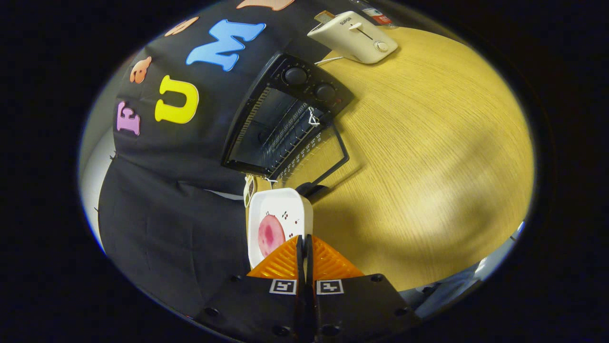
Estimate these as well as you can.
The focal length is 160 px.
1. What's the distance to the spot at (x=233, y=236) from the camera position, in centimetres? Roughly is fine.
Around 79 cm.
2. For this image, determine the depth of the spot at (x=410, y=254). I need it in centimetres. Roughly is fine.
About 14 cm.
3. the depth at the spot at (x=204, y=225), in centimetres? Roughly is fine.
Depth: 73 cm.
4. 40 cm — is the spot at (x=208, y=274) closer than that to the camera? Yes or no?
no
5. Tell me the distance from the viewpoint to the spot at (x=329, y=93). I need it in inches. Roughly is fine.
The camera is 9 in from the spot at (x=329, y=93).
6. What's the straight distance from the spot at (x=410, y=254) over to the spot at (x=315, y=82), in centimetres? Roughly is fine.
That's roughly 32 cm.
